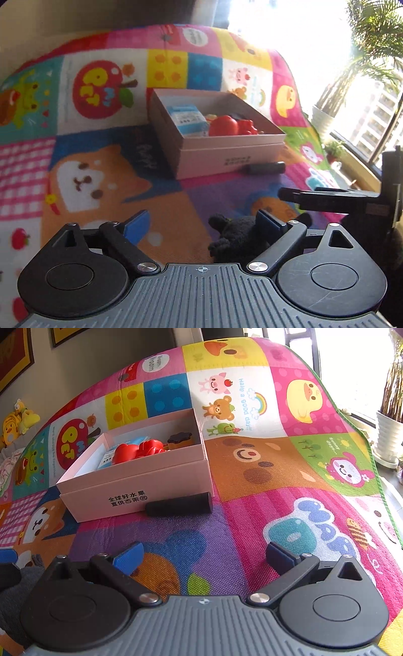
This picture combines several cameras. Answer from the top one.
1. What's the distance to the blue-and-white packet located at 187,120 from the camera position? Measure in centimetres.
31.8
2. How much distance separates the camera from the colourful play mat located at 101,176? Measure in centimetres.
23.6
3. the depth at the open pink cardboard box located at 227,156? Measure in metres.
0.271
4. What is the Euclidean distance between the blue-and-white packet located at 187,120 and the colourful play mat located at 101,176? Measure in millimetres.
171
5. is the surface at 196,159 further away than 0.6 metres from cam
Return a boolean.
False
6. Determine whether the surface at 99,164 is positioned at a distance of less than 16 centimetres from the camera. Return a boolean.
False
